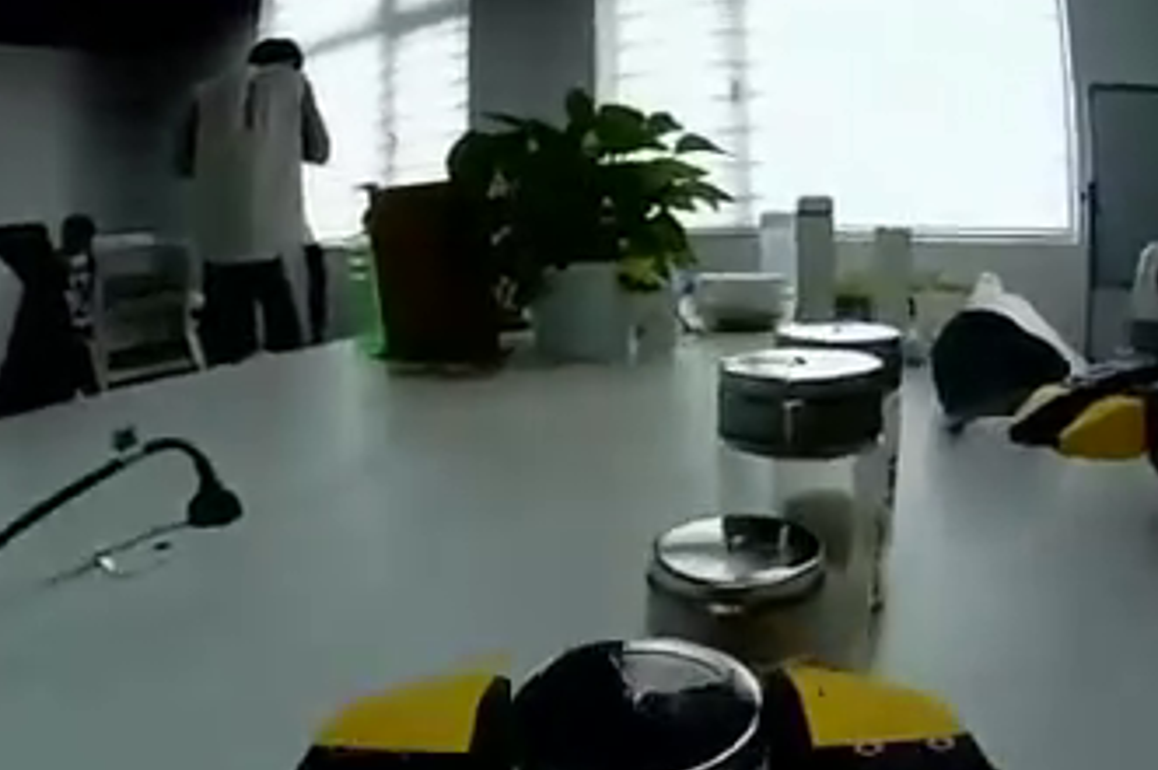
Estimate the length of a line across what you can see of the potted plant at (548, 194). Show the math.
Real size ≈ 35.2 cm
Opposite edges: (464, 138), (670, 276)
Size in the image = √((670 - 464)² + (276 - 138)²) = 248 px
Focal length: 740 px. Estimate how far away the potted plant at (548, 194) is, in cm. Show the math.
Depth = focal length × real size / size in the image = 740 × 35.2 / 248 = 105.0 cm
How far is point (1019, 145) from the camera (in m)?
2.15
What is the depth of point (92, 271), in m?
2.24
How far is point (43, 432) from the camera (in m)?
0.62
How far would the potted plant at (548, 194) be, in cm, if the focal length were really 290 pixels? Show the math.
Depth = focal length × real size / size in the image = 290 × 35.2 / 248 = 41.2 cm
